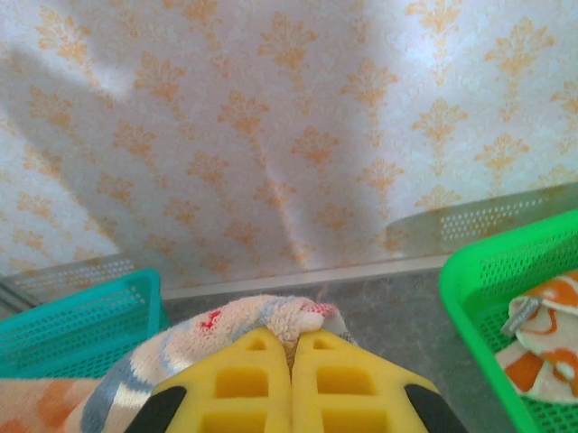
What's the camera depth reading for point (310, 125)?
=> 406 mm
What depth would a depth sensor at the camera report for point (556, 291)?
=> 399 mm
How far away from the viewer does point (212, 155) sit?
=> 441 mm
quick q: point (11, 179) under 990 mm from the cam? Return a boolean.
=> true
